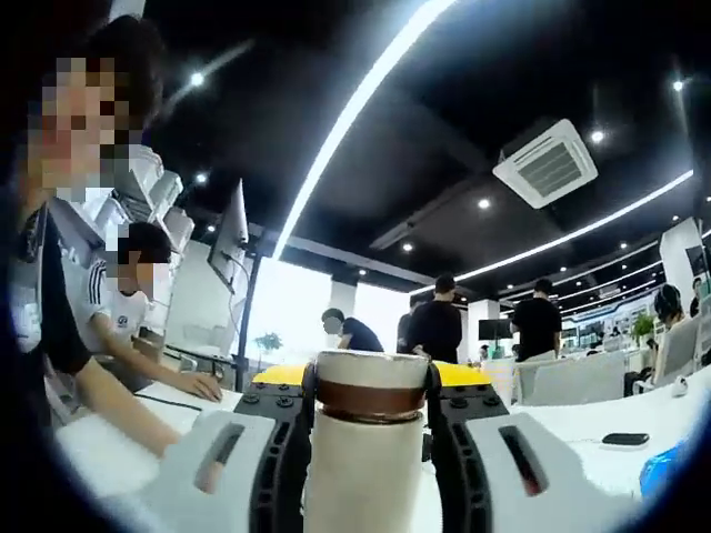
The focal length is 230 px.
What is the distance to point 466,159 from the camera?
7.120 ft

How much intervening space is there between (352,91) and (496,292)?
17.225 ft

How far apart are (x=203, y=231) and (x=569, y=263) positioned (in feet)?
24.020

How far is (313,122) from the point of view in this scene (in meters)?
1.985

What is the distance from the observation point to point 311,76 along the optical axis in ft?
4.977

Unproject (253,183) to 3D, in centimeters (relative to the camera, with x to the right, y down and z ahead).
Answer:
(-154.4, -102.6, 281.6)

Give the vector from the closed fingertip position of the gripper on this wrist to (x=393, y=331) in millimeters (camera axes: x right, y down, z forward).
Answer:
(575, 1548, 4881)

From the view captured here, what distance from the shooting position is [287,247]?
4442 millimetres

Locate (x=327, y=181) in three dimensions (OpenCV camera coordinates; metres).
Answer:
(-0.495, -0.957, 2.761)

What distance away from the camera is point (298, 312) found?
13.978 feet

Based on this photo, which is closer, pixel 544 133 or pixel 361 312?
pixel 544 133

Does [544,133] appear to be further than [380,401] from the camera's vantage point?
Yes

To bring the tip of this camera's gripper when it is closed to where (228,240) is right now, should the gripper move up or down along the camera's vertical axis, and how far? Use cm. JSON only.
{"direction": "up", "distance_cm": 12.7}

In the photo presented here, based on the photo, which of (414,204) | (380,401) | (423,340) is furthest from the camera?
(414,204)

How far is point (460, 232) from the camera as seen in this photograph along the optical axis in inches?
132.82

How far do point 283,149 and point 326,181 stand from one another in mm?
682

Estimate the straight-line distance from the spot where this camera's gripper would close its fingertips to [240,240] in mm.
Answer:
1036

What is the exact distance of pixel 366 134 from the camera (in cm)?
209.7

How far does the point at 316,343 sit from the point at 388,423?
14.647ft

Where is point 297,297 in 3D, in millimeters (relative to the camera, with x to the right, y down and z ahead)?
(-1361, 737, 4377)

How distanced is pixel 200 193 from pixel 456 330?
13.051 feet

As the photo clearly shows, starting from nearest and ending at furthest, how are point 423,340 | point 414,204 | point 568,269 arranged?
1. point 423,340
2. point 414,204
3. point 568,269

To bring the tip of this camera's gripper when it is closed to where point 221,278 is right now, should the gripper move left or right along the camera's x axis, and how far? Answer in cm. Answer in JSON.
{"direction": "left", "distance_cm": 58.7}

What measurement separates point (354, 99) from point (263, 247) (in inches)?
48.87

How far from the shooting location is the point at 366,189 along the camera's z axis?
2.835 metres

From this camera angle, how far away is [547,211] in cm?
254.1
